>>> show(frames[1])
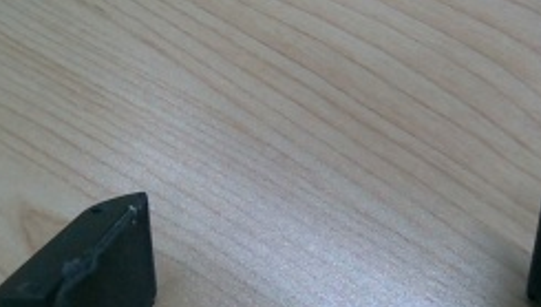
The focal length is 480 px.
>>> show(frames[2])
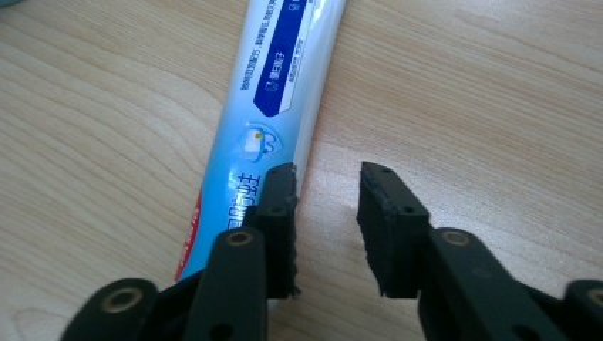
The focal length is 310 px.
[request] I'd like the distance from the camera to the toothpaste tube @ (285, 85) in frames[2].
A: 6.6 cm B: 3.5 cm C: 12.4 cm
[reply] C: 12.4 cm
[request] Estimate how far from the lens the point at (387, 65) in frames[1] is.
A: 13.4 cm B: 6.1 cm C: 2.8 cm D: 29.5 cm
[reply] A: 13.4 cm
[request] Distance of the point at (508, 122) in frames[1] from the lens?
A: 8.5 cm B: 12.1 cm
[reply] B: 12.1 cm
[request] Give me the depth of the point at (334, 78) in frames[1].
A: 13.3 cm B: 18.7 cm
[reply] A: 13.3 cm
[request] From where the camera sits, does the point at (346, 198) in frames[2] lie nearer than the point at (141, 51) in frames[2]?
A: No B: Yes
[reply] B: Yes
